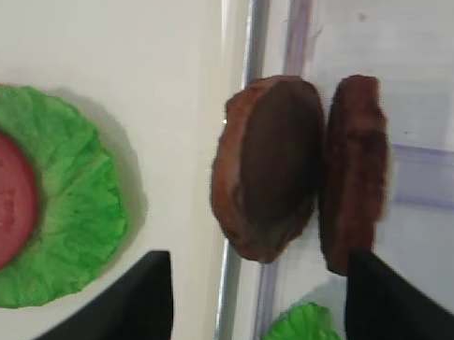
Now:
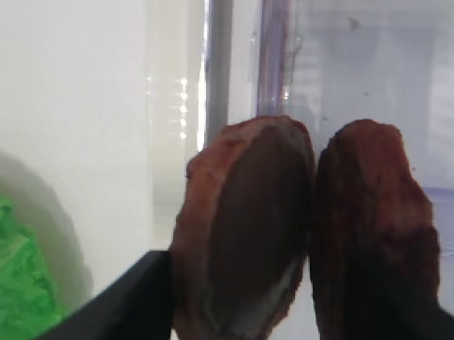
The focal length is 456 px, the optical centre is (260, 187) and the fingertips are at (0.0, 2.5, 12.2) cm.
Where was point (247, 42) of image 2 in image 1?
[279, 25]
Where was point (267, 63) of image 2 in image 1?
[294, 43]
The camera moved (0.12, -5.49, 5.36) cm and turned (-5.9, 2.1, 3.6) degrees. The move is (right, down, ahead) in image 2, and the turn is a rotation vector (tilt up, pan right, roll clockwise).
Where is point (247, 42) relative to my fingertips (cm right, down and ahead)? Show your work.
In image 1: (279, 25)
Lens distortion: small
Corrected for the turn = (279, 25) rotated by (5.9, -2.1, -3.6) degrees = (251, -30)
Shift in y = -30 - 42 = -72 px
Pixels from centre = -30 - 187 = -217 px
Depth = (focal length * move down - pixels from centre * move ahead) / shift = (456 * (-5.49) - (-217) * 5.36) / (-72) = (-2503.44 - (-1163.12)) / (-72) = -1340.32 / (-72) = 18.6 cm
Right of the camera = (x - centre x) * depth / focal length = (247 - 260) * 18.6 / 456 = -0.5 cm
Down from the camera = (y - centre y) * depth / focal length = (42 - 187) * 18.6 / 456 = -5.9 cm
Offset = (right, down, depth) - fingertips = (-0.5, -5.9, 18.6) - (0.0, 2.5, 12.2) = (-0.5, -8.4, 6.4) cm
If I closed now, would that point be between the fingertips? no
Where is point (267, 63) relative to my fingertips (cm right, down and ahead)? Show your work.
In image 1: (294, 43)
Lens distortion: small
Corrected for the turn = (294, 43) rotated by (5.9, -2.1, -3.6) degrees = (267, -12)
Shift in y = -12 - 63 = -75 px
Pixels from centre = -12 - 187 = -199 px
Depth = (focal length * move down - pixels from centre * move ahead) / shift = (456 * (-5.49) - (-199) * 5.36) / (-75) = (-2503.44 - (-1066.64)) / (-75) = -1436.8 / (-75) = 19.2 cm
Right of the camera = (x - centre x) * depth / focal length = (267 - 260) * 19.2 / 456 = 0.3 cm
Down from the camera = (y - centre y) * depth / focal length = (63 - 187) * 19.2 / 456 = -5.2 cm
Offset = (right, down, depth) - fingertips = (0.3, -5.2, 19.2) - (0.0, 2.5, 12.2) = (0.3, -7.7, 7.0) cm
If I closed now, would that point be between the fingertips? no
